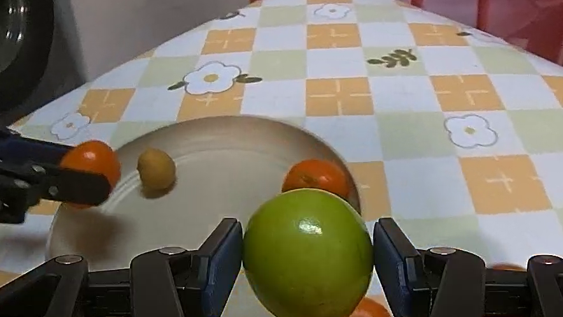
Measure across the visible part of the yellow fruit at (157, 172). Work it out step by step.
Real span ≈ 3.2 cm
Edges: (151, 148), (162, 193)
Span in pixels = √((162 - 151)² + (193 - 148)²) = 46 px
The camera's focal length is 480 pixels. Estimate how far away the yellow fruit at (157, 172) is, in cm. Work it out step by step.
Depth = focal length × real span / span in pixels = 480 × 3.2 / 46 = 33.4 cm
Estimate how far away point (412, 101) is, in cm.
38.9
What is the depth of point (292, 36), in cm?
49.4
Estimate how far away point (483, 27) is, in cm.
86.8
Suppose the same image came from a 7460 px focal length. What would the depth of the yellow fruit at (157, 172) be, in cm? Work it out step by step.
Depth = focal length × real span / span in pixels = 7460 × 3.2 / 46 = 519.0 cm
